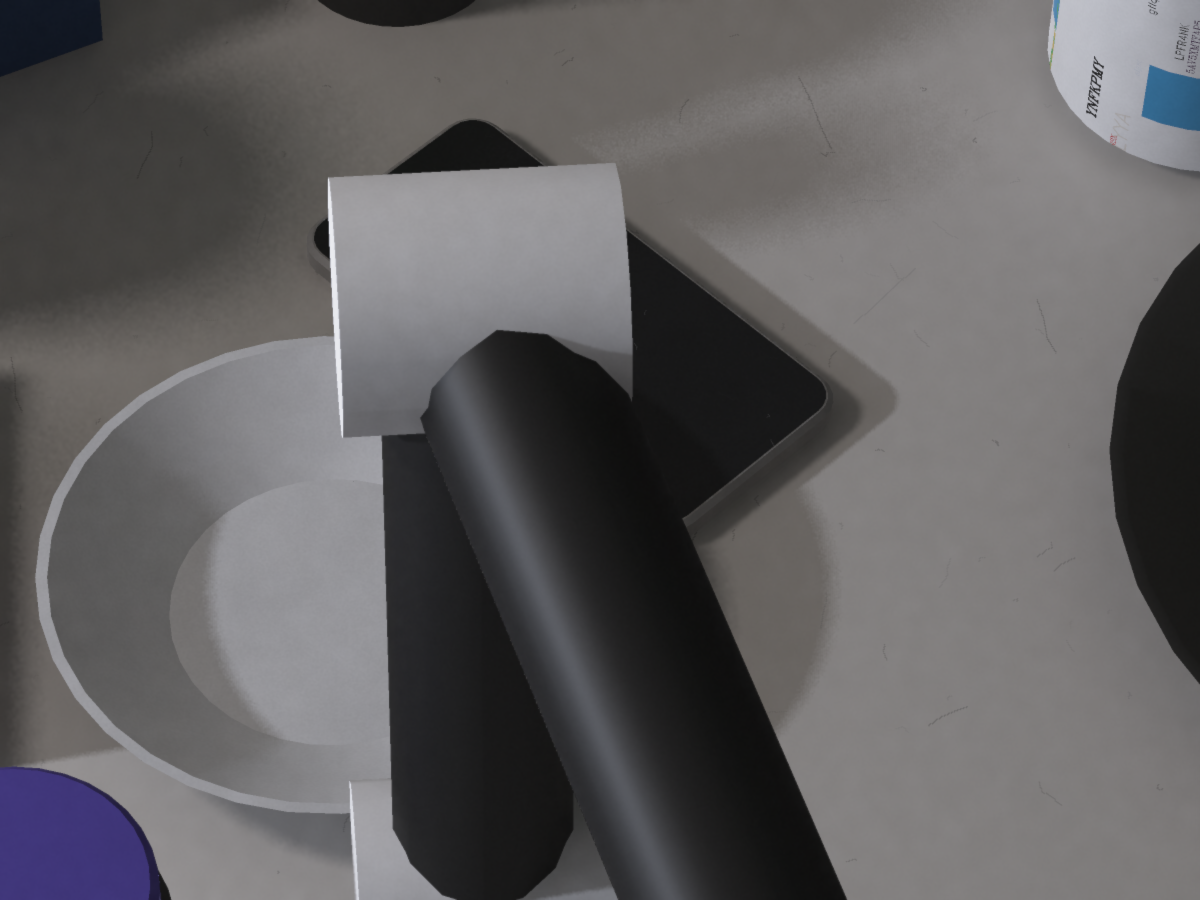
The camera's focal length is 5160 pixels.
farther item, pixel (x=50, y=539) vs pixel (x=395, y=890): Pixel (x=50, y=539)
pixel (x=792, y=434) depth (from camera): 1.37 m
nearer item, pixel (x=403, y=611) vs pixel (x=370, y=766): Pixel (x=403, y=611)
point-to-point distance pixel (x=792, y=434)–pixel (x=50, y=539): 0.20 m
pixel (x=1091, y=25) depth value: 1.41 m
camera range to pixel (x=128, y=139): 1.44 m
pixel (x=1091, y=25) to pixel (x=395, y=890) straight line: 0.40 m
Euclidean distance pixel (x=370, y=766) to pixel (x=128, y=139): 0.23 m
